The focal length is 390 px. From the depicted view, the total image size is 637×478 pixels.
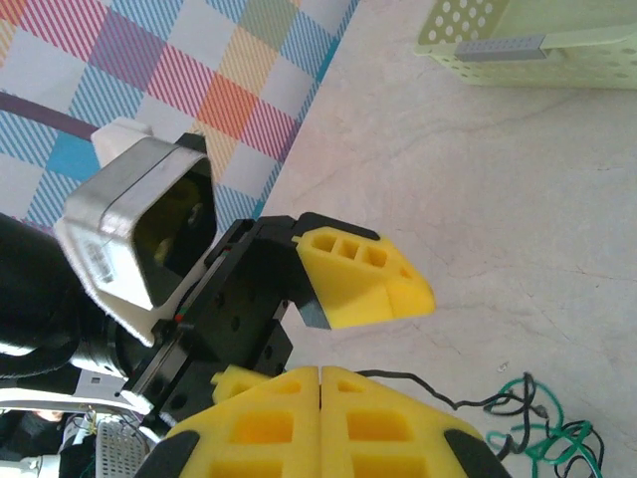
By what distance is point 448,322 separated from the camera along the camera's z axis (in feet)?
1.151

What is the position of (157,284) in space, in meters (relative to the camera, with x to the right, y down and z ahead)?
(-0.051, 0.014, 0.127)

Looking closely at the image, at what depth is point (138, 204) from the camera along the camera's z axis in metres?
0.107

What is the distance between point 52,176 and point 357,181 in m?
0.476

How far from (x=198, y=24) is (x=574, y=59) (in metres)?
0.565

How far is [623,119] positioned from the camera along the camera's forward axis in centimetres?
28.9

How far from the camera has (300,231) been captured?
18.0cm

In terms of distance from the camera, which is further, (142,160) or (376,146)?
(376,146)

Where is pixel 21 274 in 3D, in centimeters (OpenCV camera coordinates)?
(-11.8, 1.4, 15.6)

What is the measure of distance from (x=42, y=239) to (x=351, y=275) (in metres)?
0.138

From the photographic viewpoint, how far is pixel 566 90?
1.085 ft

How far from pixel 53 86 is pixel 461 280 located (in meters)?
0.623

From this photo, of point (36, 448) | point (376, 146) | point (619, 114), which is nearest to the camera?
point (619, 114)

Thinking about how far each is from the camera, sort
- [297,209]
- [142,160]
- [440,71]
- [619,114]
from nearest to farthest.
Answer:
1. [142,160]
2. [619,114]
3. [440,71]
4. [297,209]

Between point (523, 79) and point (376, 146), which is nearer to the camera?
point (523, 79)

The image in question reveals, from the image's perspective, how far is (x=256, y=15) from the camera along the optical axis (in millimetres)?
674

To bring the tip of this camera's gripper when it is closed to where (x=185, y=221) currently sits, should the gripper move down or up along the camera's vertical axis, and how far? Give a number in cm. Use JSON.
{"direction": "up", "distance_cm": 4.1}

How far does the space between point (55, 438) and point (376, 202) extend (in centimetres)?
133.4

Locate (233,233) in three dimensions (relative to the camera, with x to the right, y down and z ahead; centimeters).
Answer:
(-3.9, -0.3, 18.9)

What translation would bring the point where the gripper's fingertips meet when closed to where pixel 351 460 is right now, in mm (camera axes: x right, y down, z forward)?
(4, -3, -36)

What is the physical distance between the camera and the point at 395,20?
0.576m

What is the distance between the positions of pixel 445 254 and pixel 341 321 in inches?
8.40

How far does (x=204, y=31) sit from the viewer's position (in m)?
0.644

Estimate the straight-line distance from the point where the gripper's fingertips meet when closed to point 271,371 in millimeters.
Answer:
101

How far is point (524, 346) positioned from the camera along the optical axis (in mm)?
294

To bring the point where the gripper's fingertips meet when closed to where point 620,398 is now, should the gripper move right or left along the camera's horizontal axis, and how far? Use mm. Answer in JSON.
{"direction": "right", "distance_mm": 188}

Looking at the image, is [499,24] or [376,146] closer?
[499,24]
